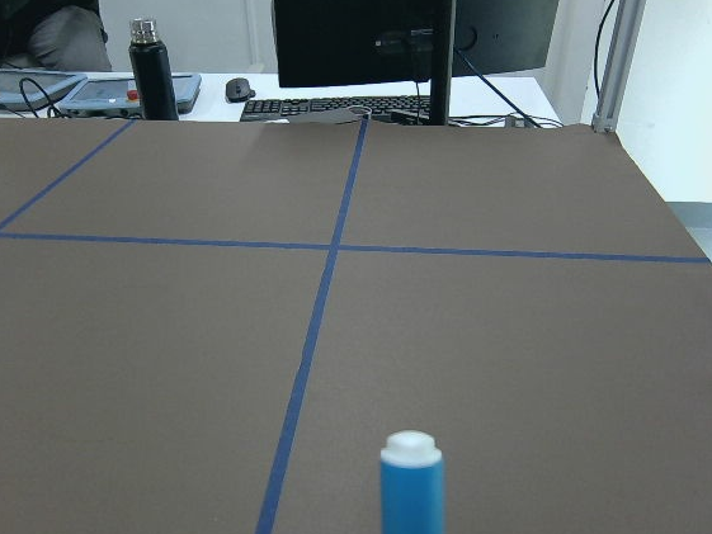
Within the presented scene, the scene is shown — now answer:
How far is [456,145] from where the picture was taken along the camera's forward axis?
900 mm

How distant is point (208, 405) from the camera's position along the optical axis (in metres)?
0.453

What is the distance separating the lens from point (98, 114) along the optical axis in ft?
4.384

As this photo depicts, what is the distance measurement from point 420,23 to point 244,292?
0.695 meters

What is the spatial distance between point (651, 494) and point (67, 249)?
608 millimetres

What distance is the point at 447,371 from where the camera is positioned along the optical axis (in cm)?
48.2

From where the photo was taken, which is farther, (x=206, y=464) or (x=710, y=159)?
(x=710, y=159)

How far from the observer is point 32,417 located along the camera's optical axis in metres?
0.445

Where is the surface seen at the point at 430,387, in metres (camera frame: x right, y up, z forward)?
(0.060, -0.097, 0.467)

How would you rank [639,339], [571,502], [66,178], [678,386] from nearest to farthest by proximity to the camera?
[571,502], [678,386], [639,339], [66,178]

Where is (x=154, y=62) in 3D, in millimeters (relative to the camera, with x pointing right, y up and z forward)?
(-392, 397, 1145)

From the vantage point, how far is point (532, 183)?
78.3 cm

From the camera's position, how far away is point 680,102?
7.122 ft

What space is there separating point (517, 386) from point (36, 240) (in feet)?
1.807

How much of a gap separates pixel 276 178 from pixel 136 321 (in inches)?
13.04

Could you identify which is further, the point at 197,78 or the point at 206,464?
the point at 197,78

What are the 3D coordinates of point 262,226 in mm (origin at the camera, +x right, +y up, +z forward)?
(-111, 48, 692)

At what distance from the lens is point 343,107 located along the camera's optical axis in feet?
4.330

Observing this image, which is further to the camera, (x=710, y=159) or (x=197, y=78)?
(x=710, y=159)

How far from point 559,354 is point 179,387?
317 millimetres

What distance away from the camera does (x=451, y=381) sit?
472 mm

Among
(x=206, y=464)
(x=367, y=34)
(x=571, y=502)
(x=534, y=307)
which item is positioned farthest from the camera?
(x=367, y=34)

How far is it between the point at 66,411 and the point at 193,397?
0.096m
